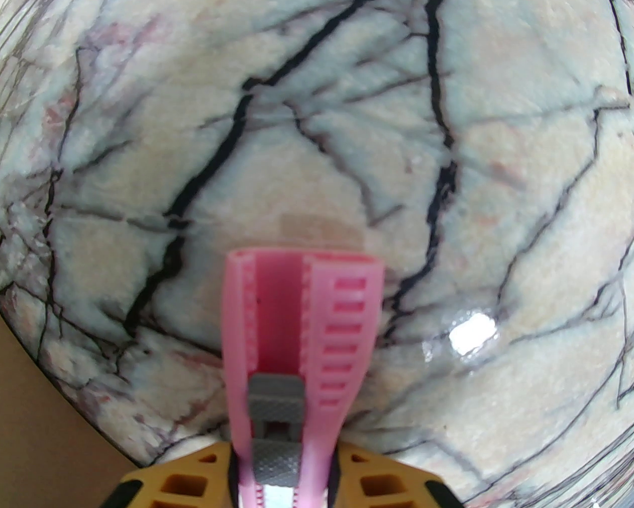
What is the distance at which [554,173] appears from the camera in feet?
0.232

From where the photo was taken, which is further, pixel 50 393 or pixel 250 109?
pixel 50 393

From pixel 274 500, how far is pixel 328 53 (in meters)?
0.121

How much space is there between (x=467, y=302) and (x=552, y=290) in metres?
0.030

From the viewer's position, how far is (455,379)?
0.278 ft

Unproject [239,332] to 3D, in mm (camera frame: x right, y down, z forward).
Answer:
(-17, 17, 71)

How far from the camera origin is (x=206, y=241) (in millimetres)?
81

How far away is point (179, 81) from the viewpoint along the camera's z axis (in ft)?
0.236

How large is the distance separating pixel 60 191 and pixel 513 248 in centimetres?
13.2

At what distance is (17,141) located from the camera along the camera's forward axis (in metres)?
0.077

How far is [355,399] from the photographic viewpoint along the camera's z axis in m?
0.088

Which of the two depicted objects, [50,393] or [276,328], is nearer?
[276,328]

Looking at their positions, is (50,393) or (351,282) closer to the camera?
(351,282)

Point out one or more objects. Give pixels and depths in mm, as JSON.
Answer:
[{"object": "pink utility knife", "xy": [297, 324], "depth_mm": 73}, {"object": "marble table", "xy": [498, 174], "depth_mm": 72}]

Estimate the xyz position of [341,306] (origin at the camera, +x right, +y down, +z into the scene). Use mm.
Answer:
(5, 10, 68)

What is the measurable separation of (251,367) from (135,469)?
9.0cm

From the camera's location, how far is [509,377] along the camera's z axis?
0.084 meters

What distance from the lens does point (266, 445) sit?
74mm
